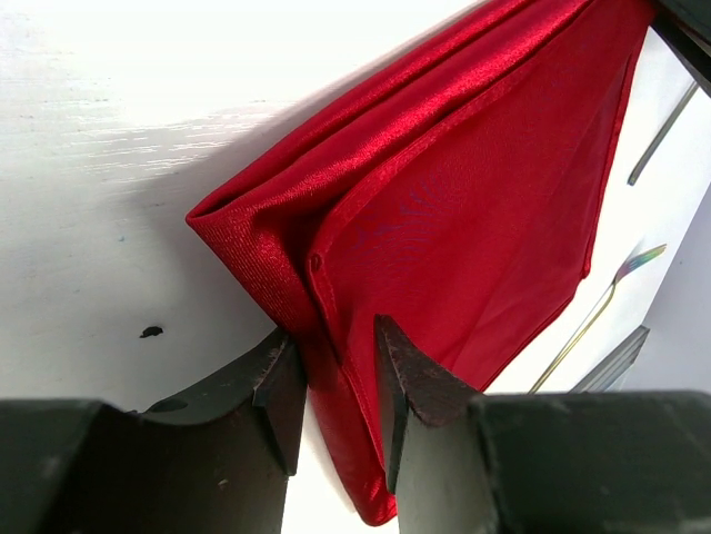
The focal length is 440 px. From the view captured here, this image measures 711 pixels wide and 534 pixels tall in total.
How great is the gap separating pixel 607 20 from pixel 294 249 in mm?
175

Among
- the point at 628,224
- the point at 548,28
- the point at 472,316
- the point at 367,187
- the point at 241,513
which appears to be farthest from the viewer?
the point at 628,224

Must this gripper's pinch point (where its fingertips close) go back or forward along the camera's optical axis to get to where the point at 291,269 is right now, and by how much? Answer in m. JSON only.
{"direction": "back", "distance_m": 0.031}

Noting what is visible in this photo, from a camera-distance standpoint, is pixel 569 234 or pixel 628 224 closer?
pixel 569 234

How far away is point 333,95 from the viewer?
0.122 meters

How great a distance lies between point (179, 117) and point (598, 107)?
0.696 ft

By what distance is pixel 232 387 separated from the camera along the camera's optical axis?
0.275 ft

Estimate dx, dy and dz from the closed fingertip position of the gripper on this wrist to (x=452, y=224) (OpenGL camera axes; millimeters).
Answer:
(44, 36, -25)

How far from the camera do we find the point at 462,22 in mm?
137

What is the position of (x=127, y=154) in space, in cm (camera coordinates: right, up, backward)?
(-5.0, 2.6, -9.3)

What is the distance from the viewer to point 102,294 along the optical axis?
103 mm

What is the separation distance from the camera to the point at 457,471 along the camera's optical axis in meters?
0.042

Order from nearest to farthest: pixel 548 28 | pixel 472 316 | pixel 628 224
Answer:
pixel 548 28 → pixel 472 316 → pixel 628 224

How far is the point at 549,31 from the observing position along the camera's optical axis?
0.155 metres

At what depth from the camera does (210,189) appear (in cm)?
11.0

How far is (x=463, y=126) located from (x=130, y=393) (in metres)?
0.135

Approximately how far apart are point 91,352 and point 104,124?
5.6cm

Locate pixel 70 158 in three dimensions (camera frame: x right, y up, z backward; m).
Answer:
(-0.058, 0.023, -0.086)

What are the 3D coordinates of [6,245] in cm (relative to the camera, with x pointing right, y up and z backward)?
(-7.0, 0.6, -8.6)

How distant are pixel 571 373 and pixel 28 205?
0.501m

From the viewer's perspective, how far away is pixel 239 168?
112 millimetres

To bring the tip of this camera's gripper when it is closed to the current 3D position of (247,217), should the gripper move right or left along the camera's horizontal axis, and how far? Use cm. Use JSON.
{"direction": "left", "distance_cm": 2.1}

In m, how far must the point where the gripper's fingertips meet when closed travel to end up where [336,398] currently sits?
0.030

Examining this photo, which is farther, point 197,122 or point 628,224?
point 628,224

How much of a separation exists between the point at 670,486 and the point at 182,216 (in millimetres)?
106

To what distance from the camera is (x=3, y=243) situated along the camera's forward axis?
8.5 cm
